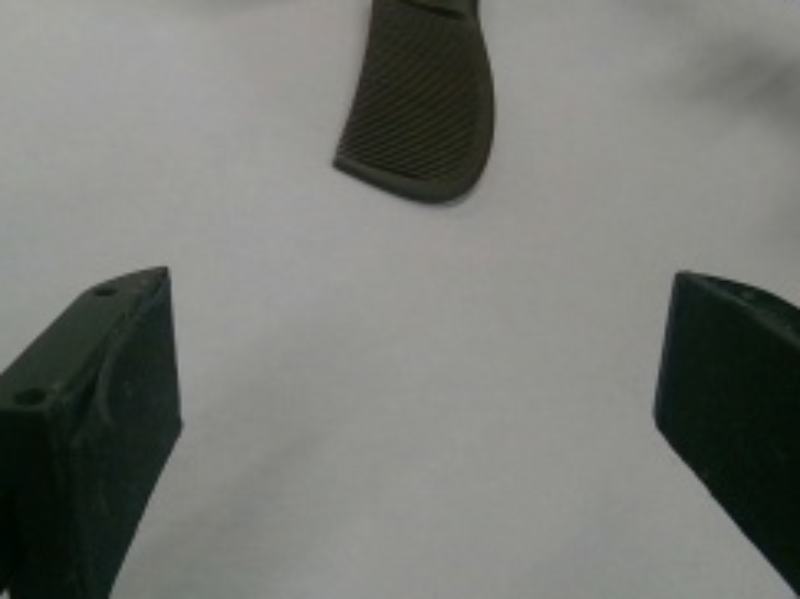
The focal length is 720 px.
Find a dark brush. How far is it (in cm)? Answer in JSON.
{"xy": [419, 106], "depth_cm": 25.1}
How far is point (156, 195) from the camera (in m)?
0.194
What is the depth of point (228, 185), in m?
0.205
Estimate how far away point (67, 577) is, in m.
0.069
